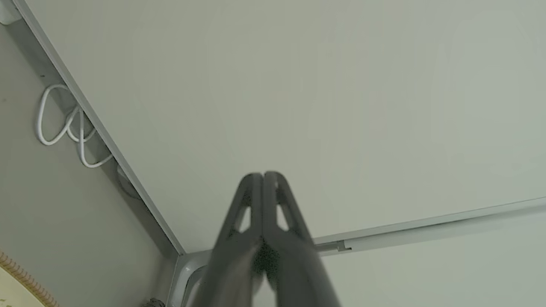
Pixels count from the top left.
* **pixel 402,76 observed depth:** 675 millimetres
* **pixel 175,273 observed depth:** 951 millimetres
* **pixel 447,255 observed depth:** 919 millimetres
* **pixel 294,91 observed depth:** 703 millimetres
